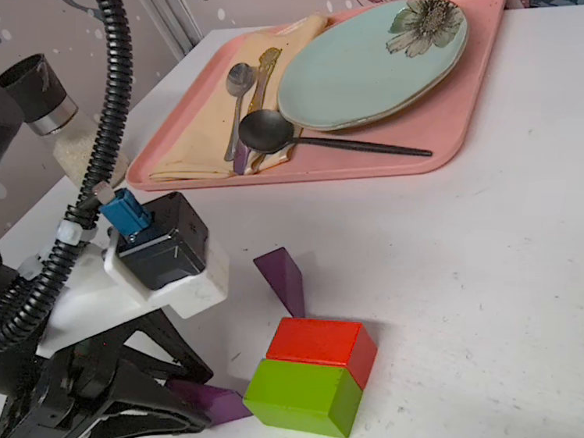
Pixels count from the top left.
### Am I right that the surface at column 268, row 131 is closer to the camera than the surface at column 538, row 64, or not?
no

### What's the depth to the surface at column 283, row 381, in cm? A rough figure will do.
31 centimeters

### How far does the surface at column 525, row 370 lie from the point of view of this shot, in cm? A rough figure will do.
27 centimeters

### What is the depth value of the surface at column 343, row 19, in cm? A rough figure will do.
66 centimeters

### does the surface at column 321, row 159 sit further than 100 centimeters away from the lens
no

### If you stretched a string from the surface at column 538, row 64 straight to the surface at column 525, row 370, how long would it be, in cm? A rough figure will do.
29 centimeters

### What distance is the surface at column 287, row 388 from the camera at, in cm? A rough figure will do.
30 centimeters

